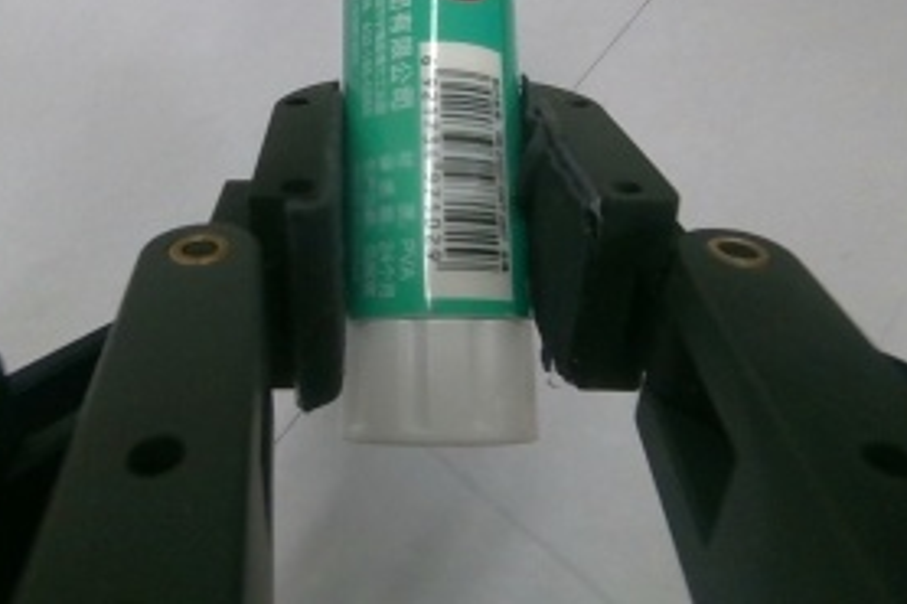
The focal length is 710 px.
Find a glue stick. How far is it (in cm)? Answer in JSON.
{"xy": [442, 347], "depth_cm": 7.9}
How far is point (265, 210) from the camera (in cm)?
8.1
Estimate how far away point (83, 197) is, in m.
0.16
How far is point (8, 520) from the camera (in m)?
0.06
